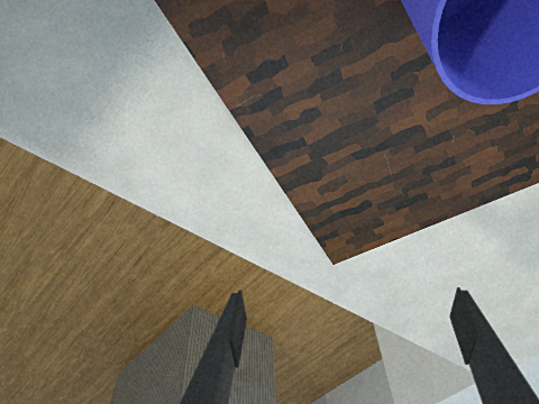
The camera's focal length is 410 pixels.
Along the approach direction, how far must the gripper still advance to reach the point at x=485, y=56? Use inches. Approx. 6.0in.
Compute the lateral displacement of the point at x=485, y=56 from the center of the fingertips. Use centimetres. Best guess: 9.2cm right.
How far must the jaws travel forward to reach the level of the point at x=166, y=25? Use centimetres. Estimated 19.4cm.
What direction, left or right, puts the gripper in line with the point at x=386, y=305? My answer: right.
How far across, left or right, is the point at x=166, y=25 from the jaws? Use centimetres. Looks like 11.5cm left.
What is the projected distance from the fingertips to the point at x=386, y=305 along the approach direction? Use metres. About 0.242m along the axis.
